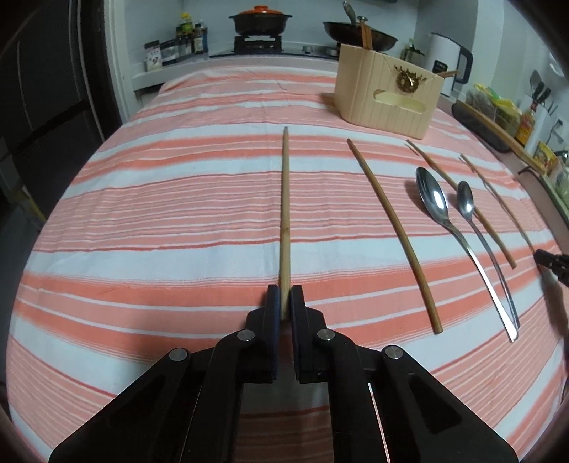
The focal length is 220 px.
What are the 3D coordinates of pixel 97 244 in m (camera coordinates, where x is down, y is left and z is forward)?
(0.008, 0.157, 0.138)

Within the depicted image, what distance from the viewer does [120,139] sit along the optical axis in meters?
0.252

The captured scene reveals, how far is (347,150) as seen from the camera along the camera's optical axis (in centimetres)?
23.4

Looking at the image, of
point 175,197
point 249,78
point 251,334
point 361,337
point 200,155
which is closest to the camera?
point 251,334

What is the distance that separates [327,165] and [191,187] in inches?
5.22

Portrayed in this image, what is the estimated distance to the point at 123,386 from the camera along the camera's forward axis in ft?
0.259

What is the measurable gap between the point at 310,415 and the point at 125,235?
0.590 feet

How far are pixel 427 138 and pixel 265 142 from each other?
300mm

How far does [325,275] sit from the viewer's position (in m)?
0.136

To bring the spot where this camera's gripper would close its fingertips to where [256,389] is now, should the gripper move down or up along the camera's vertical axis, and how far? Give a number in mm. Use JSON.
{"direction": "down", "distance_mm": 44}

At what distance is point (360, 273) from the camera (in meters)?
0.138

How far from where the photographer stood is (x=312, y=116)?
11.47 inches

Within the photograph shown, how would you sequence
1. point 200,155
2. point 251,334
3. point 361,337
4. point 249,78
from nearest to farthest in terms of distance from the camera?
point 251,334 < point 361,337 < point 200,155 < point 249,78

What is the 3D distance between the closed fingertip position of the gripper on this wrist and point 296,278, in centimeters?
1.3

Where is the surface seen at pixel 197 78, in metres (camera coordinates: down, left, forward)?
(-0.416, 0.225, 0.443)

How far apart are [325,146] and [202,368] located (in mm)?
240

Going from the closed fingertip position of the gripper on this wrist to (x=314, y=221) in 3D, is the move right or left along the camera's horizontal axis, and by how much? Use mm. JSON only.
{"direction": "right", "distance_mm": 24}

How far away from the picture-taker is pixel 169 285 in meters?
0.125

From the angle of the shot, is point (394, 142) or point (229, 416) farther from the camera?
point (394, 142)

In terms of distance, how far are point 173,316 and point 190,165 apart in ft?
0.499

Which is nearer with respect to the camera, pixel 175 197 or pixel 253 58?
pixel 175 197

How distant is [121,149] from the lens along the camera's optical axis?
229mm

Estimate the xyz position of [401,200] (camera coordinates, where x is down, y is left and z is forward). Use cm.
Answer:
(-3.4, -11.5, 18.7)

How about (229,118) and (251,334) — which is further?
(229,118)

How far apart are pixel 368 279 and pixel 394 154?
19.2cm

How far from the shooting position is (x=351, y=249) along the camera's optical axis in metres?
0.149

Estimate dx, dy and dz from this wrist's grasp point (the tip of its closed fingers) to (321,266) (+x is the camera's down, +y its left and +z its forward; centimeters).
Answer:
(-1.5, -2.6, 0.9)
